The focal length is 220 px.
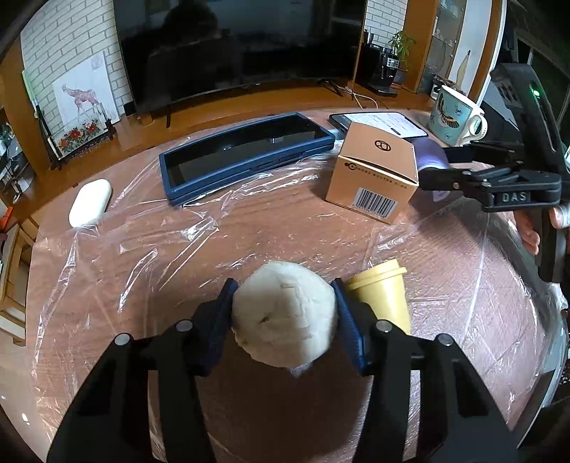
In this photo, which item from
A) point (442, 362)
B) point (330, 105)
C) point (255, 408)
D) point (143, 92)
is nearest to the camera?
point (442, 362)

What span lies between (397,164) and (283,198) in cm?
8.8

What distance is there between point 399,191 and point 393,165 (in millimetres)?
19

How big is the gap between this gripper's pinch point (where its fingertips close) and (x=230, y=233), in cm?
5.1

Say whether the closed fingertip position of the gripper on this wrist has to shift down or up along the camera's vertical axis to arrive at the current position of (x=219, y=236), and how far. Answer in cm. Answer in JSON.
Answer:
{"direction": "up", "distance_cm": 3.2}

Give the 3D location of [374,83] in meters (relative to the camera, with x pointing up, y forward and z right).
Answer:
(0.997, 1.119, 0.611)

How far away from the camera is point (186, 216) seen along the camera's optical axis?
5.96 inches

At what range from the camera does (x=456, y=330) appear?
4.23 inches

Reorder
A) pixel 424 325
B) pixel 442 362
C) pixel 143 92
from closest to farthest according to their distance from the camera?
pixel 442 362 < pixel 424 325 < pixel 143 92

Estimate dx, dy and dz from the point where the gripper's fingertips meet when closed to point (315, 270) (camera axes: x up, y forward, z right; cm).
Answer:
(1.1, 0.3, 2.1)

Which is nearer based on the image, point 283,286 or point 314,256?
point 283,286

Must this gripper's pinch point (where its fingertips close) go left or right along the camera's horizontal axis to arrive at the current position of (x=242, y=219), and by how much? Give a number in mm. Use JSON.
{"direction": "left", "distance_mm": 29}

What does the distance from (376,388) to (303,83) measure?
1.400 meters

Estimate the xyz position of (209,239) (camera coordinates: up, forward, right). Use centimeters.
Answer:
(-0.5, 14.3, -4.9)

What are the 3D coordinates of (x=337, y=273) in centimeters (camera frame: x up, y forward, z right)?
(-2.6, 13.3, 3.5)

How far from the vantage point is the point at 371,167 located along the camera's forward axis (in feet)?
0.421

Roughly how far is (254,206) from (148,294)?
98 millimetres

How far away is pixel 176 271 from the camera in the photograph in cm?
12.8

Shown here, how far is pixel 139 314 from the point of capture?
11.0 centimetres

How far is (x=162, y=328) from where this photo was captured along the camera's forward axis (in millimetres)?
107

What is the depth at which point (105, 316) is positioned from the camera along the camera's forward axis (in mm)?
104

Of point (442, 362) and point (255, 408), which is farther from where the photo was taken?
point (255, 408)

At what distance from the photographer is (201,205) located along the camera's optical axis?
157 mm

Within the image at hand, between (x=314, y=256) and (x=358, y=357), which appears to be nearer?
(x=358, y=357)

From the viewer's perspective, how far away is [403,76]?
1238 mm

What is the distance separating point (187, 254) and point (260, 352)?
0.269 ft

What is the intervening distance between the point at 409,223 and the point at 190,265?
16.7 centimetres
